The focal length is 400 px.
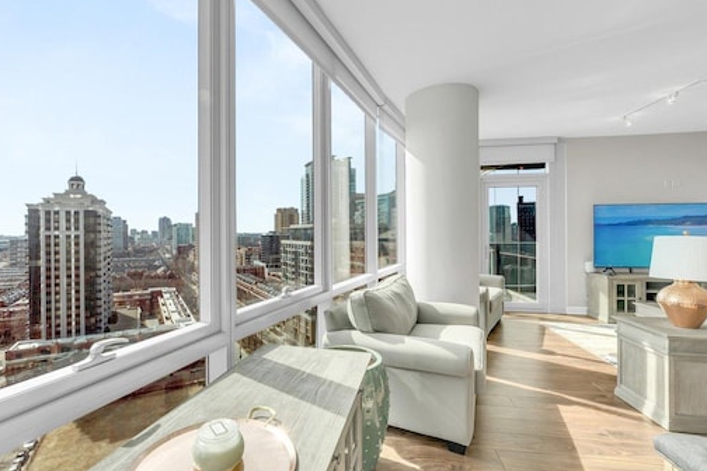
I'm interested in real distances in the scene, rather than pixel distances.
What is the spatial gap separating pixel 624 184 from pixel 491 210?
1770mm

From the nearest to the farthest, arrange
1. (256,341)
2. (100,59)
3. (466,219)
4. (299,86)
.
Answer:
(100,59) → (256,341) → (299,86) → (466,219)

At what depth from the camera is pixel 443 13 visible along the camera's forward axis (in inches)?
97.5

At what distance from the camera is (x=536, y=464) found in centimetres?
223

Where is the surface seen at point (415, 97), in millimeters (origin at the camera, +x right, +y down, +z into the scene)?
(565, -1286, 3721)

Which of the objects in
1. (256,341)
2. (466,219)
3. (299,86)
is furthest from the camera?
(466,219)

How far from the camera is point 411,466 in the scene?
2161 mm

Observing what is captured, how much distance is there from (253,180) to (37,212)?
4.02ft

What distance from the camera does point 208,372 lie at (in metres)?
1.81

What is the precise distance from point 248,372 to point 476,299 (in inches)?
104

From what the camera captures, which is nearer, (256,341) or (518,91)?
(256,341)

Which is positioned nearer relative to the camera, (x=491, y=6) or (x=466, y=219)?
(x=491, y=6)

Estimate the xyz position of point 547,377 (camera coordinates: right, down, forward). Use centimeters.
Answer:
(158, 116, 348)

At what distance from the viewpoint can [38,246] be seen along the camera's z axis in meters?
1.09

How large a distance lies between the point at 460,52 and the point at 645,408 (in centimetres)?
275

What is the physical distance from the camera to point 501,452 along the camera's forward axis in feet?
7.68

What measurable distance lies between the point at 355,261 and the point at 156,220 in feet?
8.42

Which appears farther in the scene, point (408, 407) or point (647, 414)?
point (647, 414)

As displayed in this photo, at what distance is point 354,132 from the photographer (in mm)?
3827

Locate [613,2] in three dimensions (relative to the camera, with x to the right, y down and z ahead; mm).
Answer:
(1514, -1375, 2433)

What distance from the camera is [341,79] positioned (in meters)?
3.09

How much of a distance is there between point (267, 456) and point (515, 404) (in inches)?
98.1

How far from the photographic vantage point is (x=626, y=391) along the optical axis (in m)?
3.05
